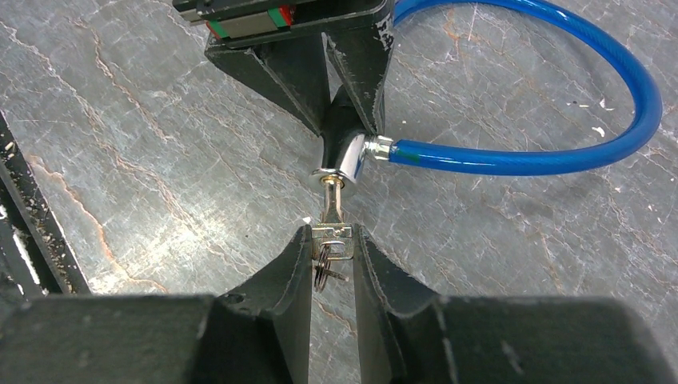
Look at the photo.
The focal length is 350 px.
the surface at (461, 23) depth beyond the silver key at (333, 232) (millimeters): 136
the surface at (233, 196) depth beyond the surface at (270, 54) (millimeters): 82
the surface at (40, 107) depth beyond the surface at (380, 116) (millimeters): 49
the surface at (672, 263) z-depth (millimeters): 240
camera range to the surface at (152, 51) (millimeters): 230
distance the silver key at (333, 232) to the surface at (461, 23) (millimeters): 224
straight-line distance the surface at (380, 116) to the surface at (672, 263) (millimeters): 243
